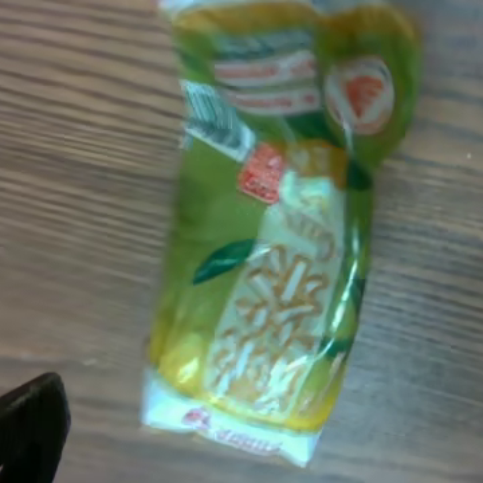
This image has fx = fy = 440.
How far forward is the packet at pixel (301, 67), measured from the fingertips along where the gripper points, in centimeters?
4.5
